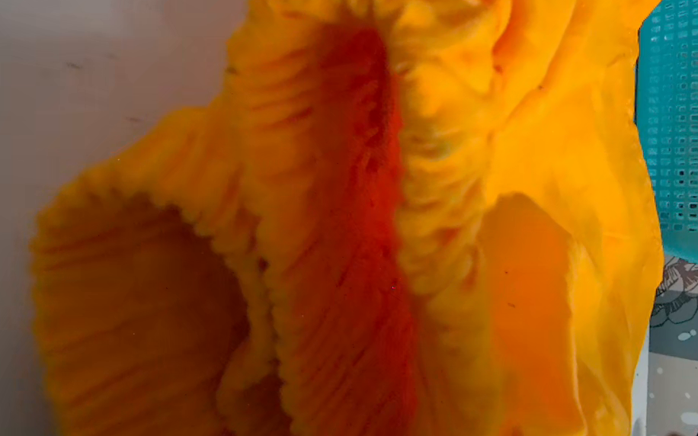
camera proximity the point at (440, 65) vs the point at (653, 265)	the point at (440, 65)
range to the point at (463, 171)	7.1 cm
the point at (26, 267) z distance from camera	8.7 cm
the point at (8, 107) distance from lens	8.2 cm
measured depth of the point at (32, 367)	8.9 cm
the point at (696, 4) distance from lens	48.3 cm
range the point at (696, 4) to the point at (8, 107)	60.7 cm
